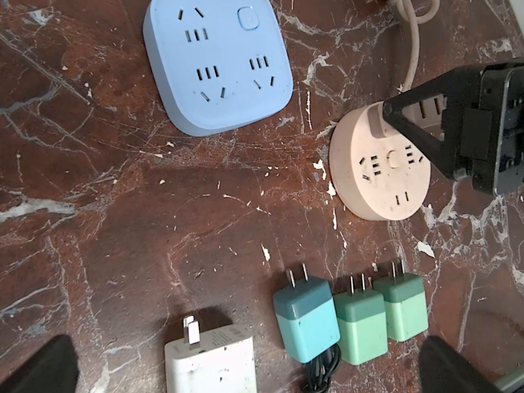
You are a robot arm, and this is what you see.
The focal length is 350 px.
L/R offset from the gripper to the round pink plastic socket near (377,182) - Right 0.111 meters.
gripper approach distance the round pink plastic socket near (377,182) - 0.200 meters.
